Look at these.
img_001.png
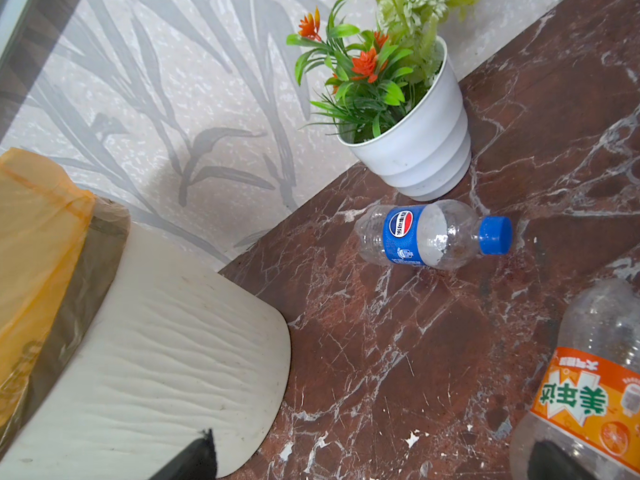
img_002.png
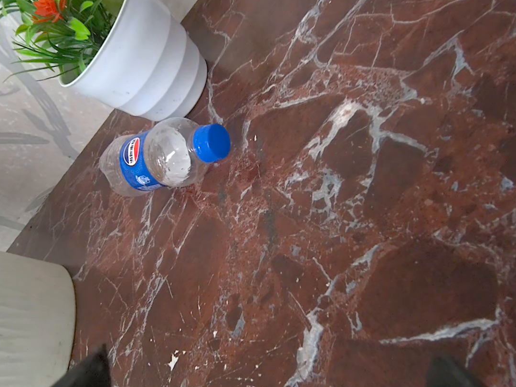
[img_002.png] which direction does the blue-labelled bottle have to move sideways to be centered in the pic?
Right.
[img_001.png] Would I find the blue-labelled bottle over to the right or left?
Right.
